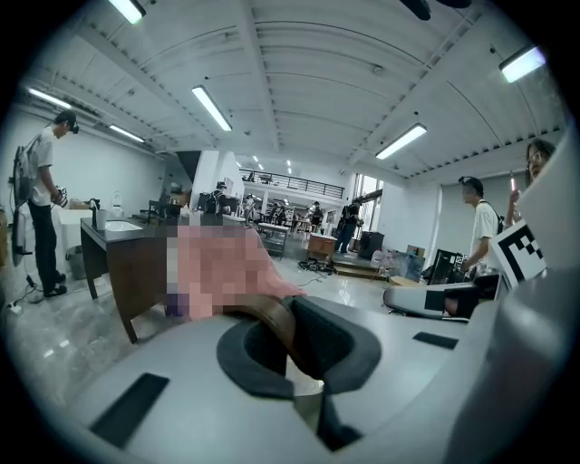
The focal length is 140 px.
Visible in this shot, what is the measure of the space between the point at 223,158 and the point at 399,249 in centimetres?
538.4

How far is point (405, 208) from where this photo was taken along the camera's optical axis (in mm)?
3111

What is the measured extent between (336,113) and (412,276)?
341.5cm

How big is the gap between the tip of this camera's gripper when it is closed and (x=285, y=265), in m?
2.74

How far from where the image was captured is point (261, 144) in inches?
121.88

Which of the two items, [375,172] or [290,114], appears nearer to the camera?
[290,114]

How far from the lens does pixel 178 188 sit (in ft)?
12.20

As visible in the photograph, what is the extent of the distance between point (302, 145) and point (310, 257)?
2.75 m

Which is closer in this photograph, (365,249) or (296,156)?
(296,156)

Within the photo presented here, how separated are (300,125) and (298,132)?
247 millimetres

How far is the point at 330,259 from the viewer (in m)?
3.12

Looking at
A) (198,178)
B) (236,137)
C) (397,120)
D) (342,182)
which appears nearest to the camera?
(397,120)

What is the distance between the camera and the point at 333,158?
311.2 centimetres

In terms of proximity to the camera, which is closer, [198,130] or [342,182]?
[198,130]

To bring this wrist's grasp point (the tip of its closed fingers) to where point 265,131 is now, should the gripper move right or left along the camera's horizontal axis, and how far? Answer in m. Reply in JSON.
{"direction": "left", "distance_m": 0.545}

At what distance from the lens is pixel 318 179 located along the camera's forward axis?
5818mm

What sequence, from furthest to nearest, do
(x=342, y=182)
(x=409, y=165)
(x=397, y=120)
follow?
(x=342, y=182) → (x=409, y=165) → (x=397, y=120)

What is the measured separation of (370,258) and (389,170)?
2531 mm

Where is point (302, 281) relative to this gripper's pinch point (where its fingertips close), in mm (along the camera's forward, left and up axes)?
(2087, -189, -786)

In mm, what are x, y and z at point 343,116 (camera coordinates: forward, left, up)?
(1739, -864, 1857)

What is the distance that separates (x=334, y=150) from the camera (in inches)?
113.29

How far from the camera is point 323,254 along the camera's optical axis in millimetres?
3176

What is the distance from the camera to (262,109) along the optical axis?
5.744 ft

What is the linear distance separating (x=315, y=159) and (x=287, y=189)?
280.3cm

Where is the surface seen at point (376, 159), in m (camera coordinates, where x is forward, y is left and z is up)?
(2.750, -2.069, 1.717)

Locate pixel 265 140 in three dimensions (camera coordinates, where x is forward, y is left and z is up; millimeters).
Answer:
(2952, 596, 2233)

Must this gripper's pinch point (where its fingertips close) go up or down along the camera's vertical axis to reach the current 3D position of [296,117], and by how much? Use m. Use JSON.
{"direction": "up", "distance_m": 2.074}
